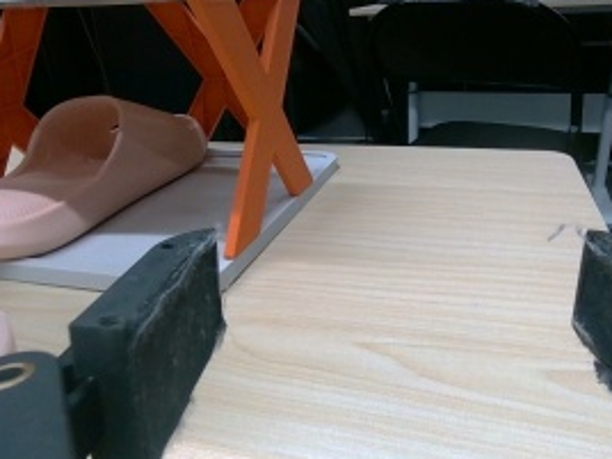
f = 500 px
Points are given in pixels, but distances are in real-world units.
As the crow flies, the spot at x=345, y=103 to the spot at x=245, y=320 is 2245 mm.
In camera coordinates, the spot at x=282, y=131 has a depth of 358 mm.
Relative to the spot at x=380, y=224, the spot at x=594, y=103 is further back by 1368 mm.
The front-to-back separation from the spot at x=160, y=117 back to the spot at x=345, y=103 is 1963 mm.
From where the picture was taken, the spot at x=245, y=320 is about 272 mm away.
